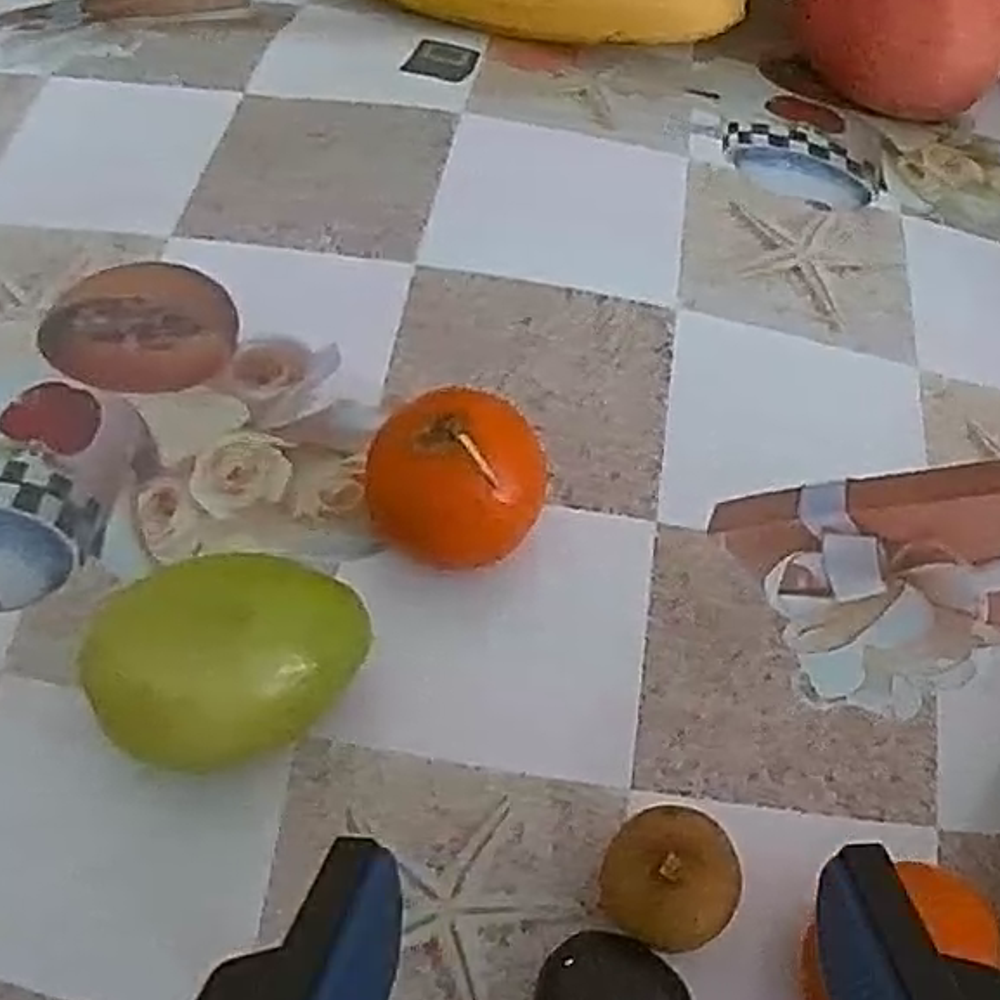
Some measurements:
**Question:** Scanning the photo from top to bottom, which of the kiwi @ [669, 877] or the green fruit @ [217, 659] would you reach last?
**Answer:** the kiwi

**Question:** In the camera's view, which way would the green fruit @ [217, 659] need to slide to line up with the kiwi @ [669, 877]: right or left?
**Answer:** right

**Question:** If this photo were printed on thin paper, held up to a light and viewed from the back, on which side would the kiwi @ [669, 877] be: right or left?
**Answer:** left

**Question:** Turn this picture through a full turn: is the green fruit @ [217, 659] then on the right or left of it?
**Answer:** left

